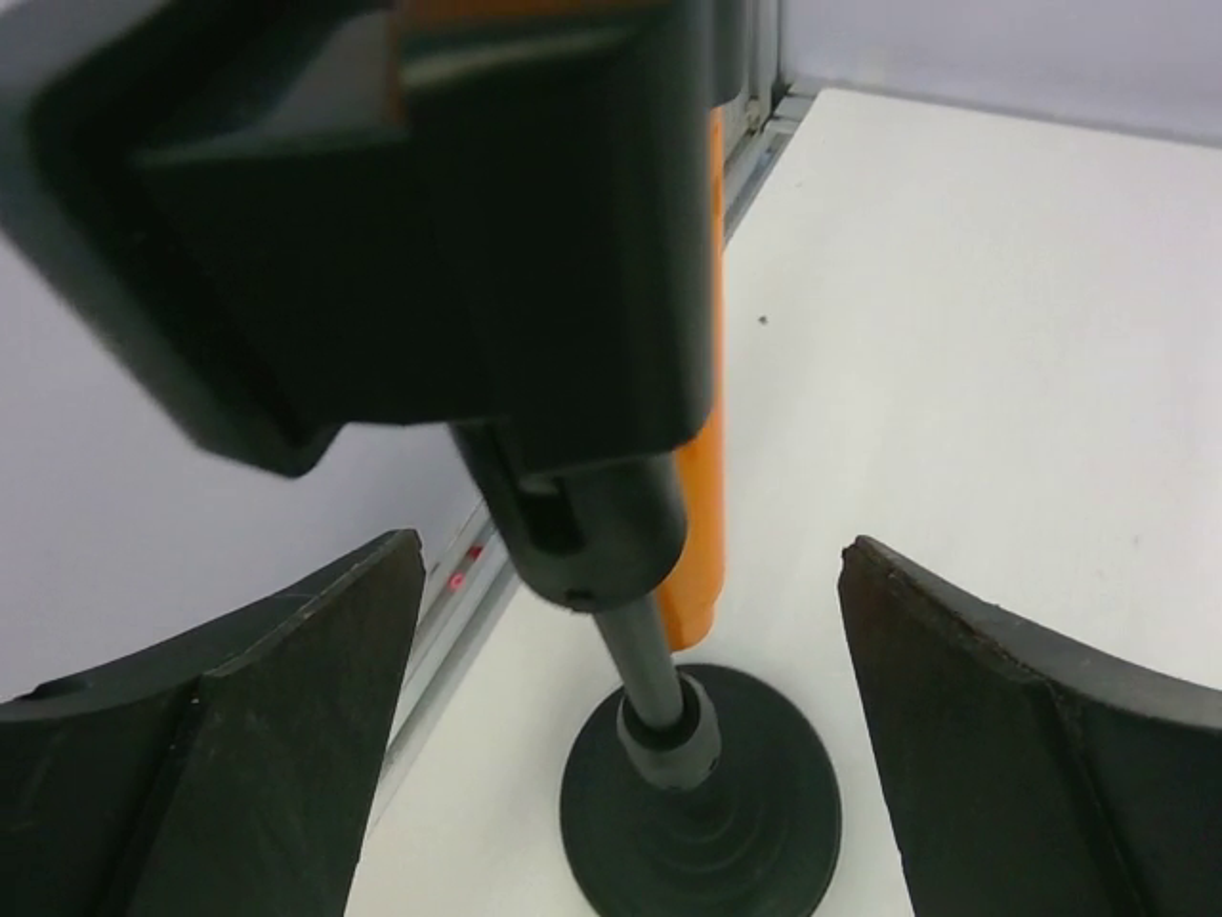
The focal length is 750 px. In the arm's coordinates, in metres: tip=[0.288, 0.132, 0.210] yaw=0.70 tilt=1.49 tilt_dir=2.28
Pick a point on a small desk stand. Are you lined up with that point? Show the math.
Small desk stand: pixel (640, 660)
Going straight down, the gripper lands at: (689, 778)
Offset right in the picture ≈ 0.003 m
Offset up in the picture ≈ -0.022 m, after correcting for the viewing angle (in raw pixels, the point is above the landing spot)
Picture right, in the arm's axes = (cos(yaw), sin(yaw)) = (cos(0.70), sin(0.70)) = (0.765, 0.644)
Picture up, in the arm's axes = (-sin(yaw), cos(yaw)) = (-0.644, 0.765)
Move = offset right · picture right + offset up · picture up = 0.003 · (0.765, 0.644) + (-0.022) · (-0.644, 0.765) = (0.016, -0.015) m
Goal = tip + move = (0.288, 0.132) + (0.016, -0.015) = (0.304, 0.117) m
Length of the move = √(0.016² + (-0.015)²) = 0.022 m
Lined up (within 0.02 m)? 0.022 ≥ 0.02, so no
